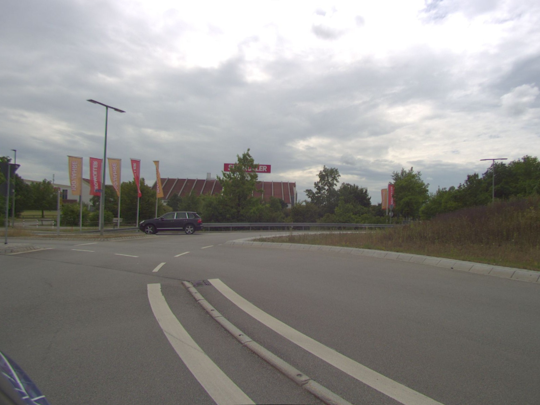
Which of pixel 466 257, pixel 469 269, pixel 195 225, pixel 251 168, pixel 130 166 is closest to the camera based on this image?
pixel 469 269

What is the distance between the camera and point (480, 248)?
1335 cm

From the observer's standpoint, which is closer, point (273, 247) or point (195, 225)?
point (273, 247)

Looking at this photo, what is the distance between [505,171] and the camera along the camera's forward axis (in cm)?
6535

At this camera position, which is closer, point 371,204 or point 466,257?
point 466,257

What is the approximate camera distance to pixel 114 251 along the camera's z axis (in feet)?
43.9

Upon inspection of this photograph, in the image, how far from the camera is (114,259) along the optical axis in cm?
1106

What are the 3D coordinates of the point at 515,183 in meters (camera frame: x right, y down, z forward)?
(47.59, -3.52, 64.28)

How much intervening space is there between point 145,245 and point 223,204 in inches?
934

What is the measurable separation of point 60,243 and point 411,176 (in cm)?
5845

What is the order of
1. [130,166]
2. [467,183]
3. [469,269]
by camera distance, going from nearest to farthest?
1. [469,269]
2. [130,166]
3. [467,183]

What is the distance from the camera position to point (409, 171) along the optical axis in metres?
71.2

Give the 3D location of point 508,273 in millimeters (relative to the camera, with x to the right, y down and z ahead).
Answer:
(5621, 1636, 7810)

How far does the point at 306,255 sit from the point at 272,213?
31912mm

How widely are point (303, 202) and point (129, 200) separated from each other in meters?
32.8

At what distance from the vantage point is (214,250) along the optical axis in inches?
560

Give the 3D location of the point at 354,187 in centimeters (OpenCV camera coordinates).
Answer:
(2003, -335, 7942)

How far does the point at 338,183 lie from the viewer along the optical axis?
51643 millimetres

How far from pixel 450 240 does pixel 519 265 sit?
5707 mm

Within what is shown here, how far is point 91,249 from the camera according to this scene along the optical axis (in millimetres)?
14074

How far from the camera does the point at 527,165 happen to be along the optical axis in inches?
2477

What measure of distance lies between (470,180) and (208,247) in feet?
193

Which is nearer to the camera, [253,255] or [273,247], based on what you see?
[253,255]
